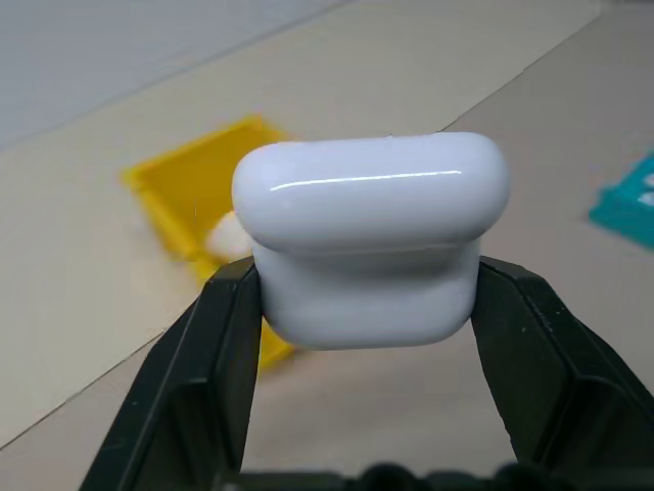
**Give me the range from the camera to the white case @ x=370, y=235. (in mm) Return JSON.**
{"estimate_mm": 71}

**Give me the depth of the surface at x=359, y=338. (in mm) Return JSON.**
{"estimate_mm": 89}

